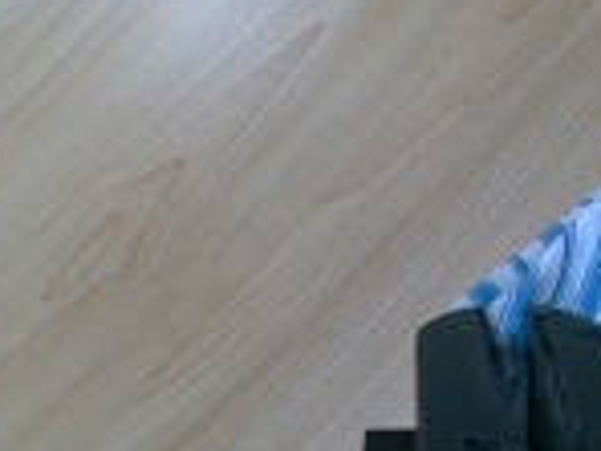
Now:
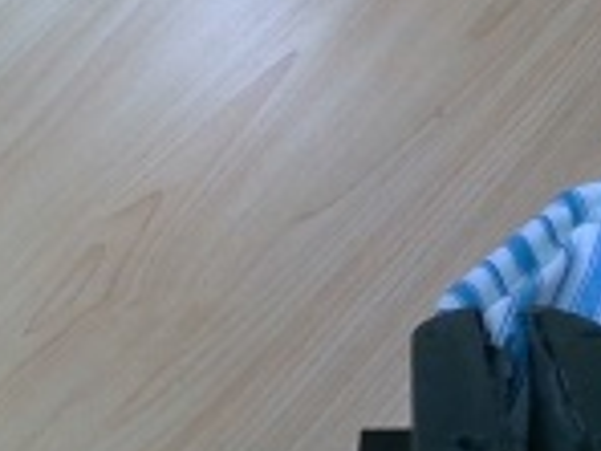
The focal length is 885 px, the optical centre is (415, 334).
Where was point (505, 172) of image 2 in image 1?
[535, 165]
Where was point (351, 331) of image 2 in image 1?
[380, 317]
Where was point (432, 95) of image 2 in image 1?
[462, 79]
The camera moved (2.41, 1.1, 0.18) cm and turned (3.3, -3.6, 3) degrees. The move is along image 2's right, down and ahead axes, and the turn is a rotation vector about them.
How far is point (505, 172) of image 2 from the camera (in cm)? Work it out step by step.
In image 1: (535, 165)
Lens distortion: small
Without the rotation = (535, 165) rotated by (-3.3, 3.6, -3) degrees = (583, 208)
Disparity in x = 583 - 505 = 78 px
Pixels from centre = 583 - 415 = 168 px
Depth = (focal length * move right - pixels from centre * move ahead) / disparity = (885 * 2.41 - 168 * 0.18) / 78 = (2132.85 - 30.24) / 78 = 2102.61 / 78 = 27.0 cm
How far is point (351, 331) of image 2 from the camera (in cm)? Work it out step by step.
In image 1: (380, 317)
Lens distortion: small
Without the rotation = (380, 317) rotated by (-3.3, 3.6, -3) degrees = (436, 368)
Disparity in x = 436 - 351 = 85 px
Pixels from centre = 436 - 415 = 21 px
Depth = (focal length * move right - pixels from centre * move ahead) / disparity = (885 * 2.41 - 21 * 0.18) / 85 = (2132.85 - 3.78) / 85 = 2129.07 / 85 = 25.0 cm
